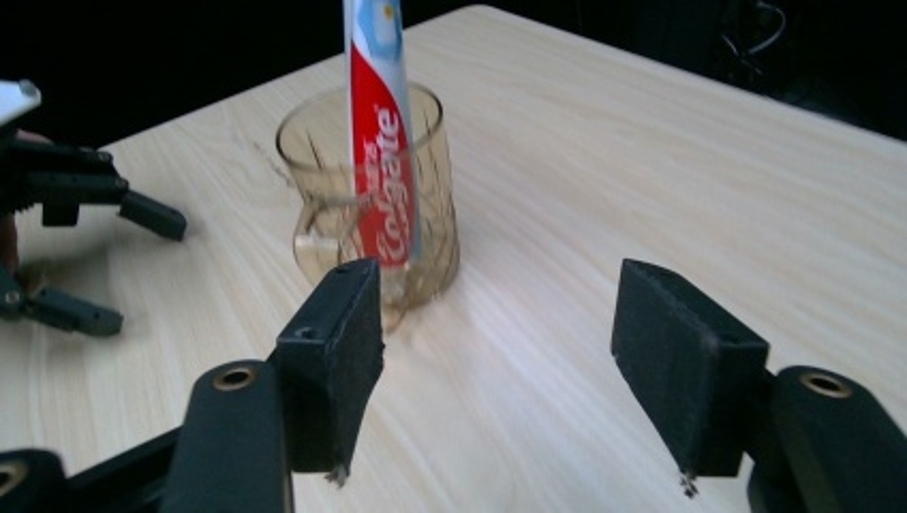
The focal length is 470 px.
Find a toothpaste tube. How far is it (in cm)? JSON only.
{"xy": [379, 92], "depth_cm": 19.8}
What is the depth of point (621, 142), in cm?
34.8
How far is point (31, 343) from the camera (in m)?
0.284
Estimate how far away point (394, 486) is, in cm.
19.9
